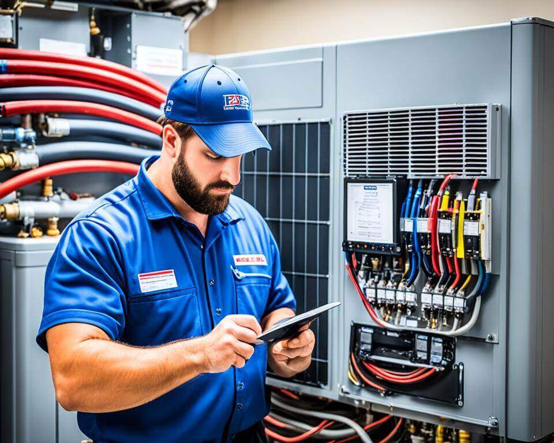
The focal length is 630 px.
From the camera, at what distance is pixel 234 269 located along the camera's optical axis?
63.1 inches

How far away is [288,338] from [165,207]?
436 mm

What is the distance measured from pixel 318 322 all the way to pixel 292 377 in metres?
0.23

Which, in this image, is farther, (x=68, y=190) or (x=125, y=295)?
(x=68, y=190)

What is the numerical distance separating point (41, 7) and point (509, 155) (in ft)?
5.36

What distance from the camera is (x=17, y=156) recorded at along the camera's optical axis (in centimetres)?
205

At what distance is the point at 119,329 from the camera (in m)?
1.34

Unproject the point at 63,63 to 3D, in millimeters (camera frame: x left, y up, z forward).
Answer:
(722, 536, 2145)

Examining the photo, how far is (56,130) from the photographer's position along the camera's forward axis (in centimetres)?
214

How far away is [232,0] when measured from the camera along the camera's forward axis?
385 cm

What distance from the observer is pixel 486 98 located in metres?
1.85

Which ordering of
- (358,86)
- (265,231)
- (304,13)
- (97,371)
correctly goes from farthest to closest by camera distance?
(304,13)
(358,86)
(265,231)
(97,371)

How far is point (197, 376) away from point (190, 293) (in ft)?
0.64

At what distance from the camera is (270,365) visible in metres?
1.71

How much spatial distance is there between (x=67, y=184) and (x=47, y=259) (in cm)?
40

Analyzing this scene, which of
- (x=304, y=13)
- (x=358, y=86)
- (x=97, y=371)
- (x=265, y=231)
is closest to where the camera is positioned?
(x=97, y=371)

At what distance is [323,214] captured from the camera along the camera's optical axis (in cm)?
218

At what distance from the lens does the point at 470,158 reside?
71.9 inches

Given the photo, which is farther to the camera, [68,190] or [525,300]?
[68,190]

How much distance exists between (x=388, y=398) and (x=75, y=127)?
1387 millimetres

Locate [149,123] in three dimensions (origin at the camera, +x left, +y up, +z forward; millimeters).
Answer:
(465, 357, 2314)

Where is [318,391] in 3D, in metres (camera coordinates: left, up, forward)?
(-0.14, -0.59, 2.22)

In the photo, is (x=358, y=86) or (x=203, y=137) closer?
(x=203, y=137)
